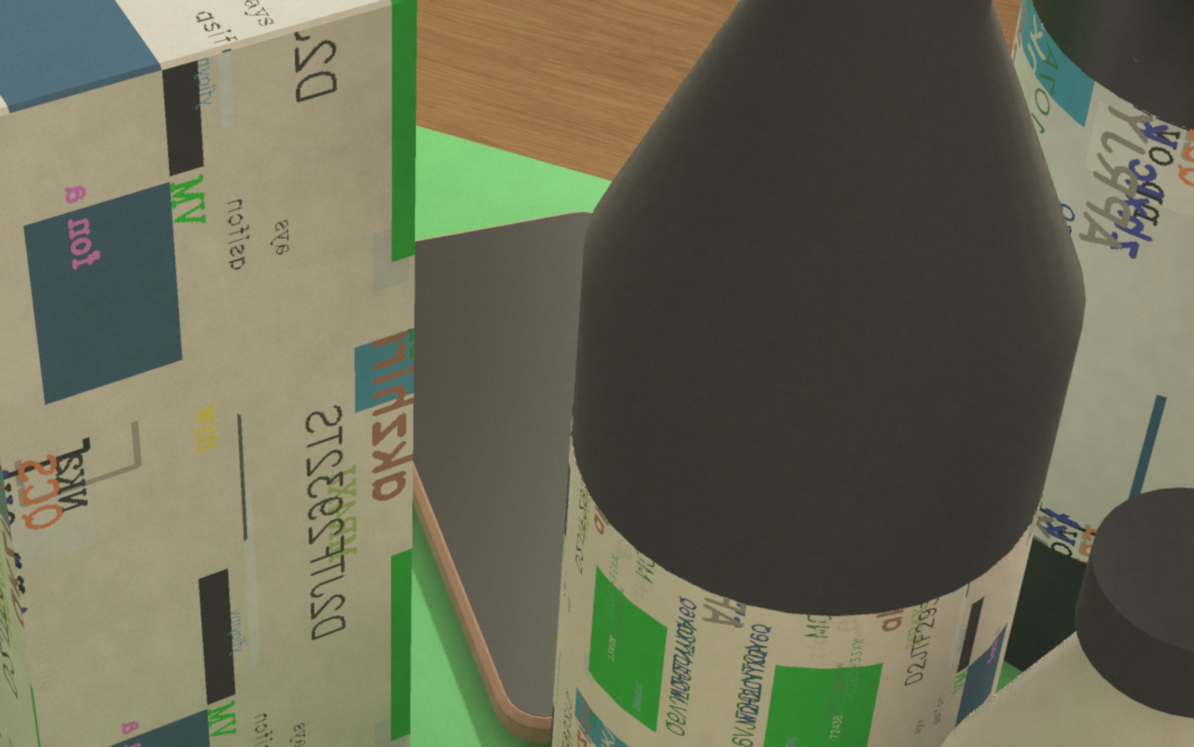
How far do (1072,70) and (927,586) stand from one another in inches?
5.28

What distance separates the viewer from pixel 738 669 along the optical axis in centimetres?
42.4

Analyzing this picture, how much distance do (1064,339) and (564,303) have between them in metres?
0.278

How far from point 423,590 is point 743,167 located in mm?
251

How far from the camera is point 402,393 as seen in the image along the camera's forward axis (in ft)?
1.617

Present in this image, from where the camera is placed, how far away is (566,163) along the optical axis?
1.954 metres

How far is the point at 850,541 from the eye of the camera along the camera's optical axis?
401mm

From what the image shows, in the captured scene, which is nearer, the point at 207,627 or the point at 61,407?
the point at 61,407

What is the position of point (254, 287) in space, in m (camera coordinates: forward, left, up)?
(0.457, 0.057, 0.014)

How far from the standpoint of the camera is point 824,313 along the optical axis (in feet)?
1.249

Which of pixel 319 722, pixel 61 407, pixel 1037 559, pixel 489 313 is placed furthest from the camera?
pixel 489 313

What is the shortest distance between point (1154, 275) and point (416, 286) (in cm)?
21.3

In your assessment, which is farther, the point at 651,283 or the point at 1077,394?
the point at 1077,394

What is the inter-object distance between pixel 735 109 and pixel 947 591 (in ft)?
0.280

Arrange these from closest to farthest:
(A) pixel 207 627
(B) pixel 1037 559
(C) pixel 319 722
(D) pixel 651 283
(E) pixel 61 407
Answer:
(D) pixel 651 283 → (E) pixel 61 407 → (A) pixel 207 627 → (C) pixel 319 722 → (B) pixel 1037 559

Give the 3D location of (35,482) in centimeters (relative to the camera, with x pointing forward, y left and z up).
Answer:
(46.0, 9.4, -1.8)

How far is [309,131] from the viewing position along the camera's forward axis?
44.0 centimetres

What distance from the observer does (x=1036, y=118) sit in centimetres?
52.3

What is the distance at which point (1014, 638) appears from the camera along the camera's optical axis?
23.57 inches

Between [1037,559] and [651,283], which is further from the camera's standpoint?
[1037,559]

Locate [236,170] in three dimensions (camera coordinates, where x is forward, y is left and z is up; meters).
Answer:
(0.438, 0.057, 0.032)

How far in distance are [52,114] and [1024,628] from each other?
10.61 inches

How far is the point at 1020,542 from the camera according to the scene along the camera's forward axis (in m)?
0.427
